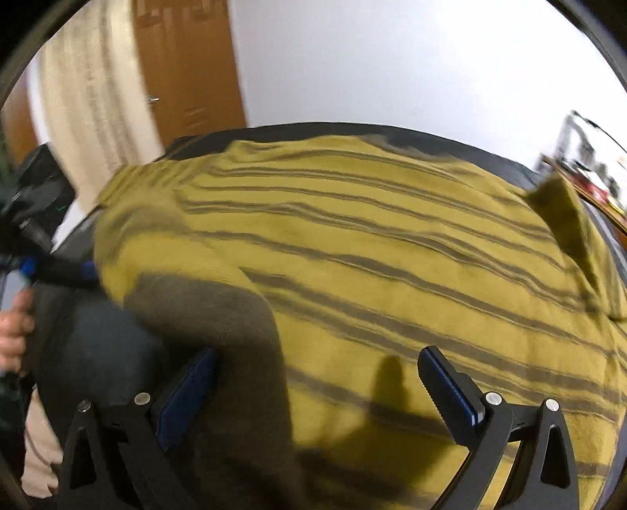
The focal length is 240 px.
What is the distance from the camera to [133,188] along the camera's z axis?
37.0 centimetres

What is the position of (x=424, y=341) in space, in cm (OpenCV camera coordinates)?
(7.3, 4.5, 15.3)

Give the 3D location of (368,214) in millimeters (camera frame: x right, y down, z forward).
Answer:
(52, -65, 248)

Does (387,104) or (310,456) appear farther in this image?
(387,104)

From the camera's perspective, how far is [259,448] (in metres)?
0.114

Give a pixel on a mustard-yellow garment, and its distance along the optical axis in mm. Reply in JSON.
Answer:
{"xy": [392, 251], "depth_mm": 210}

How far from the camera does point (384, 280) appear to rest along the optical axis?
0.625 feet

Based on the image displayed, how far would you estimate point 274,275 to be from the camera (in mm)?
202

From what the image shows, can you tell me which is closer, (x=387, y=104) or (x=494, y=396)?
(x=494, y=396)

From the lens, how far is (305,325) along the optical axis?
17.1cm

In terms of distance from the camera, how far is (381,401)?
131 mm

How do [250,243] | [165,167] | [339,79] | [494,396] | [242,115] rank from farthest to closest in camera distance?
[242,115]
[339,79]
[165,167]
[250,243]
[494,396]

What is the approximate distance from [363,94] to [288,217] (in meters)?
1.562

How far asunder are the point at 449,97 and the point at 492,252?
150.6 cm

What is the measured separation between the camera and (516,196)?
0.262 metres

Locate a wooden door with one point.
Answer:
(184,67)

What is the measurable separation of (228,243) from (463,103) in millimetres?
1630

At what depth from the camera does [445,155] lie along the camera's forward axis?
0.362 meters

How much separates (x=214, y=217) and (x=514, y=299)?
328 millimetres
